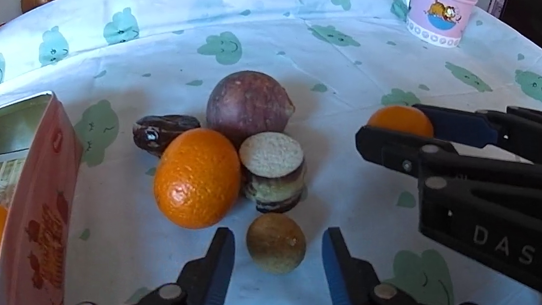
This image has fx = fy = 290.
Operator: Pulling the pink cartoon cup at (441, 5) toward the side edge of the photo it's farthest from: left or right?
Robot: left
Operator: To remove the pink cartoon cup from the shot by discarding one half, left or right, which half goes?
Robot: right
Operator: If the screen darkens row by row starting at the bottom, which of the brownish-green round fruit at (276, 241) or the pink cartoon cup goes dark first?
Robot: the brownish-green round fruit
